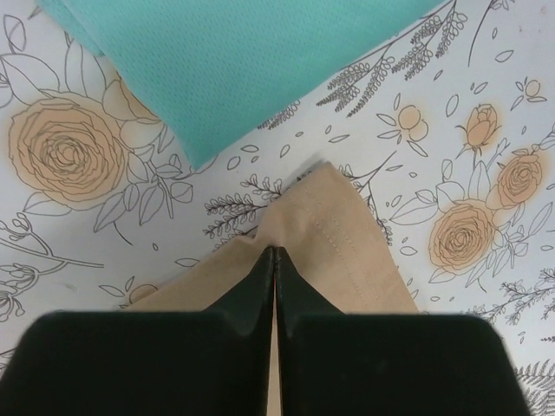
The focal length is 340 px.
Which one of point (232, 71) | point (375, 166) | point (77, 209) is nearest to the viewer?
point (232, 71)

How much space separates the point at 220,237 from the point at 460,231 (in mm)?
121

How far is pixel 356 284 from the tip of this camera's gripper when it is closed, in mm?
45

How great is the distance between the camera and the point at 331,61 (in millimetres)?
114

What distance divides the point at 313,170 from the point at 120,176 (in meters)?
0.077

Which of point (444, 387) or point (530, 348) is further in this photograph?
point (530, 348)

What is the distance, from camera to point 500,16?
0.143 metres

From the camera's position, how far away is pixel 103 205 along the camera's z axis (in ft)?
0.430

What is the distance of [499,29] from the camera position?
0.473ft

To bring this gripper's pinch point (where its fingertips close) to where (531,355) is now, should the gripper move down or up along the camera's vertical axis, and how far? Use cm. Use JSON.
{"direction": "down", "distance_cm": 7.4}

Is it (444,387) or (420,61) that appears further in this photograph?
(420,61)

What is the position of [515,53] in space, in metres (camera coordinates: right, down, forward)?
(0.105, -0.070, 0.149)

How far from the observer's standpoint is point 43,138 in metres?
0.120

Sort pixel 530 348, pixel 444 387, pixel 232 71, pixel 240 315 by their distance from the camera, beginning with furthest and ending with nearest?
1. pixel 530 348
2. pixel 232 71
3. pixel 240 315
4. pixel 444 387

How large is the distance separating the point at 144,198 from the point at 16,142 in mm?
46

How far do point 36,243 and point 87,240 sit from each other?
0.018m

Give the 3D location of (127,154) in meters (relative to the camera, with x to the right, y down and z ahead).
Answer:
(-0.056, -0.022, 0.127)

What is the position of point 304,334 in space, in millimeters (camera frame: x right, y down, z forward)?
(3, 12, 33)

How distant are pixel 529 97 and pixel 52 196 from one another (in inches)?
8.27

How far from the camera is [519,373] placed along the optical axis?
221 millimetres

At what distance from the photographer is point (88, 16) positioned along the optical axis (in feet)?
0.302

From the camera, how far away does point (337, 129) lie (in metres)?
0.142

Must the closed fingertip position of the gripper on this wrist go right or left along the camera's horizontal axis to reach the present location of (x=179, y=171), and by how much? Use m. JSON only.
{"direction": "left", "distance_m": 0.037}

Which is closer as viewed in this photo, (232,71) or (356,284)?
(232,71)

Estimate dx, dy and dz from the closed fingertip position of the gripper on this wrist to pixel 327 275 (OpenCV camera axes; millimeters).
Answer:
(24, 10, 8)

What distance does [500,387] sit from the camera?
29 millimetres

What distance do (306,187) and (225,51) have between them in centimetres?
6.2
